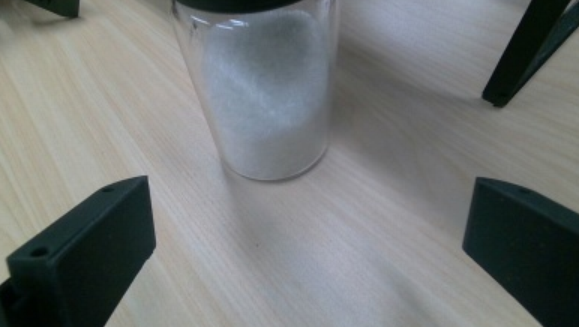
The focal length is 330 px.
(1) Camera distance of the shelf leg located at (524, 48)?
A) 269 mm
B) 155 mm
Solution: B
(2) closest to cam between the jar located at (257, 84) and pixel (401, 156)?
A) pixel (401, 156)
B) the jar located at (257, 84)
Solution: B
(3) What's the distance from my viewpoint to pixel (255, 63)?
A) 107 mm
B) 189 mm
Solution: A
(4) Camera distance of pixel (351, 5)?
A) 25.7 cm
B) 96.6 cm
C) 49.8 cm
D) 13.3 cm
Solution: A
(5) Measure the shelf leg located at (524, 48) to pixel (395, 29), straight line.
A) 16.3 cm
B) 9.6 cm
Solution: B
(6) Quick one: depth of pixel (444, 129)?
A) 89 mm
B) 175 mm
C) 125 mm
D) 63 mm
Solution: B
